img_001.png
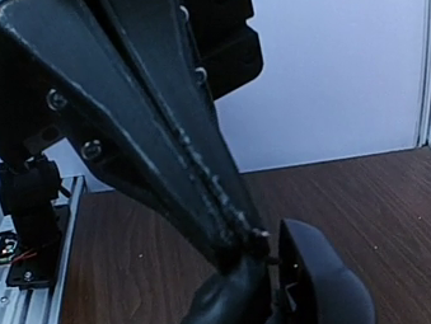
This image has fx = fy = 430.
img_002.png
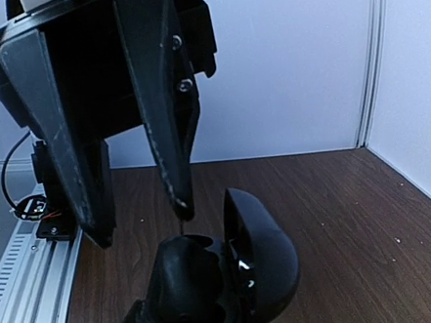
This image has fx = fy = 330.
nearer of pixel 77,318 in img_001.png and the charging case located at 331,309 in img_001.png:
charging case located at 331,309 in img_001.png
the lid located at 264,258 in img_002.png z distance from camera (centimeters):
7
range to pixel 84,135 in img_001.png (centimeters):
12
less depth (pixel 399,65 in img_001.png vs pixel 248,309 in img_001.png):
pixel 248,309 in img_001.png
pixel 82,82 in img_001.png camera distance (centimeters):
8
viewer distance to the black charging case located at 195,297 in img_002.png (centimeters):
7
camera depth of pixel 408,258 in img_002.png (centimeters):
47
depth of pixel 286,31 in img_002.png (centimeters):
73
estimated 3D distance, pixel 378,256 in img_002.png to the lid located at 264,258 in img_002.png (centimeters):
50
